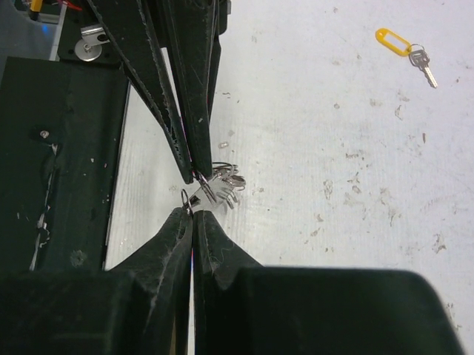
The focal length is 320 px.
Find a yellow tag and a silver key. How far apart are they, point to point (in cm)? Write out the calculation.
Yellow tag: at (389, 38), depth: about 40.6 cm
Silver key: at (419, 59), depth: about 40.2 cm
Gap across the image: about 4.6 cm
Depth gap = 40.6 - 40.2 = 0.4 cm
Distance = sqrt(gap across the image^2 + depth gap^2) = sqrt(4.6^2 + 0.4^2) = 4.6 cm
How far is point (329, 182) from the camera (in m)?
0.352
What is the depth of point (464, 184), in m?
0.364
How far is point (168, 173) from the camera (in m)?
0.340
